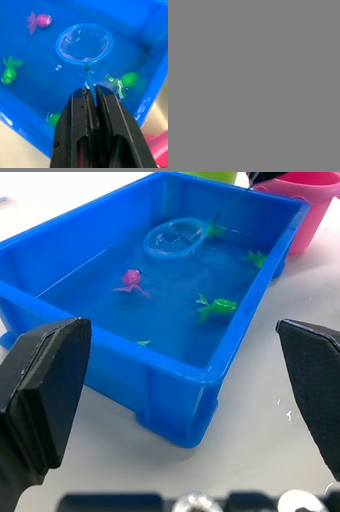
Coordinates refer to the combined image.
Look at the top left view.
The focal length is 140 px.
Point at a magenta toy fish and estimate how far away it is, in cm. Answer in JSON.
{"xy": [40, 21], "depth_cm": 20.5}
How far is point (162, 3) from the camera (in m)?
0.156
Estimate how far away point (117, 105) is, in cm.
6.7
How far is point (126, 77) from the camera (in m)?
0.172
